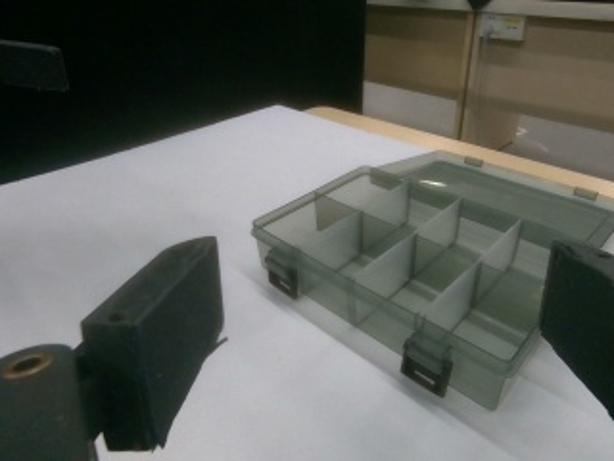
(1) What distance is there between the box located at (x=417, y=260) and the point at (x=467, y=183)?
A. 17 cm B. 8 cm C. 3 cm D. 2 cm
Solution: A
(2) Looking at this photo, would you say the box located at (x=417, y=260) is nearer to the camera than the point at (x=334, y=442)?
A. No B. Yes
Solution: A
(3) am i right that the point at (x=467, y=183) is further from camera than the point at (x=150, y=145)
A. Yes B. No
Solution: B
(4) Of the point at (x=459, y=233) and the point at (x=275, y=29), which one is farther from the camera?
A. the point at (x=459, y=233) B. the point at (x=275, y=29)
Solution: B
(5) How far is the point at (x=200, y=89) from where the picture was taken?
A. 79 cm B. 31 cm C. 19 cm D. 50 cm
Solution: A
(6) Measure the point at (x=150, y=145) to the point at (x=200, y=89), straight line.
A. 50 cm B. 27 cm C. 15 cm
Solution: B
